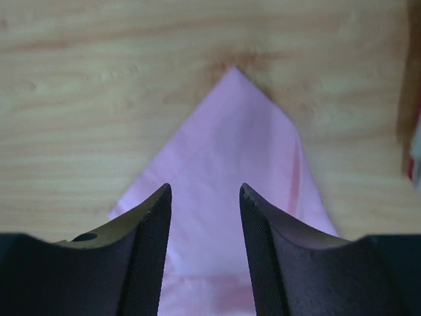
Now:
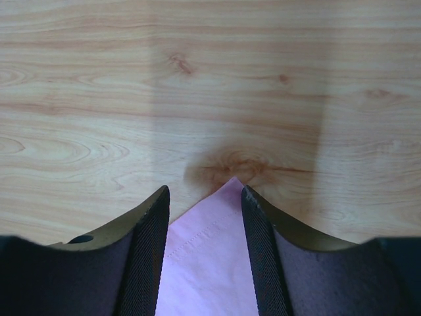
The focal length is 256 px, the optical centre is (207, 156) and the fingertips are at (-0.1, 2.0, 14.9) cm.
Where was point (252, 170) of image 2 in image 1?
[245, 59]
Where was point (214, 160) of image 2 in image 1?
[211, 58]
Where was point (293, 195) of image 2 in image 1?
[281, 80]
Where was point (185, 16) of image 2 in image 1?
out of view
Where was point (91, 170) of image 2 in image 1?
[102, 94]
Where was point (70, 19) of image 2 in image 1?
out of view
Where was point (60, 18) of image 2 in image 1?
out of view
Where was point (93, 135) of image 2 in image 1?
[102, 59]
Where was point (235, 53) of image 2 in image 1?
out of view
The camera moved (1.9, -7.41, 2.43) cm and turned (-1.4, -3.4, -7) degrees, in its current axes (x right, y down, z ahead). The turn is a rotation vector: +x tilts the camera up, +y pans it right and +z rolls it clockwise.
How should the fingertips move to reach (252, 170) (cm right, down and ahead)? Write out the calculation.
In image 1: (245, 59)
Lens distortion: small
Corrected for the turn = (245, 59) rotated by (1.4, 3.4, 7) degrees = (273, 57)
Parallax in y = 57 - 170 = -113 px
Pixels from centre = 57 - 156 = -99 px
Depth = (focal length * move down - pixels from centre * move ahead) / parallax = (256 * (-7.41) - (-99) * 2.43) / (-113) = (-1896.96 - (-240.57)) / (-113) = -1656.39 / (-113) = 14.7 cm
Right of the camera = (x - centre x) * depth / focal length = (252 - 207) * 14.7 / 256 = 2.6 cm
Down from the camera = (y - centre y) * depth / focal length = (170 - 156) * 14.7 / 256 = 0.8 cm
Offset = (right, down, depth) - fingertips = (2.6, 0.8, 14.7) - (-0.1, 2.0, 14.9) = (2.7, -1.2, -0.2) cm
If I closed now, would that point be between the fingertips? maybe
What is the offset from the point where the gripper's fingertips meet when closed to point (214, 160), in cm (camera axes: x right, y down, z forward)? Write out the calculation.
In image 1: (211, 58)
Lens distortion: small
Corrected for the turn = (211, 58) rotated by (1.4, 3.4, 7) degrees = (239, 53)
Parallax in y = 53 - 160 = -107 px
Pixels from centre = 53 - 156 = -103 px
Depth = (focal length * move down - pixels from centre * move ahead) / parallax = (256 * (-7.41) - (-103) * 2.43) / (-107) = (-1896.96 - (-250.29)) / (-107) = -1646.67 / (-107) = 15.4 cm
Right of the camera = (x - centre x) * depth / focal length = (214 - 207) * 15.4 / 256 = 0.4 cm
Down from the camera = (y - centre y) * depth / focal length = (160 - 156) * 15.4 / 256 = 0.2 cm
Offset = (right, down, depth) - fingertips = (0.4, 0.2, 15.4) - (-0.1, 2.0, 14.9) = (0.5, -1.8, 0.5) cm
If I closed now, would that point be between the fingertips? no
